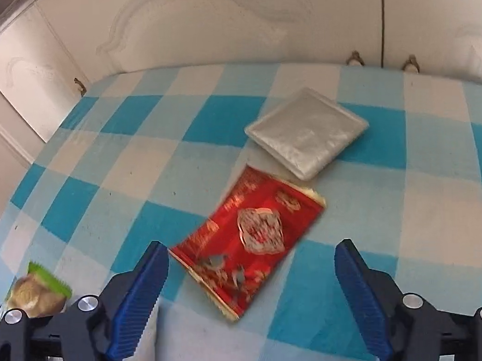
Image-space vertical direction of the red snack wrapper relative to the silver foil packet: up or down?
down

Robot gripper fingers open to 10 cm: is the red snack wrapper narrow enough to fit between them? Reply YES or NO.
YES

